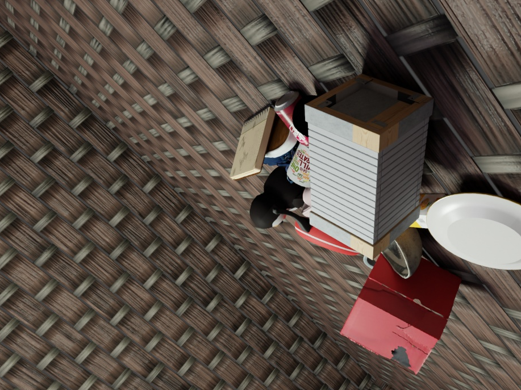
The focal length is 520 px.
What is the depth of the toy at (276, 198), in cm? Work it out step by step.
Edges: (277, 167), (277, 225)
Actual size ≈ 16.4 cm
Apparent size = 225 − 167 = 58 px
Distance from the camera = focal length × actual size ÷ apparent size = 520 × 16.4 ÷ 58 = 147.0 cm
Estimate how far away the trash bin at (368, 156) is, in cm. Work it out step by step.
Edges: (368, 76), (368, 258)
Actual size ≈ 30.7 cm
Apparent size = 258 − 76 = 182 px
Distance from the camera = focal length × actual size ÷ apparent size = 520 × 30.7 ÷ 182 = 87.7 cm
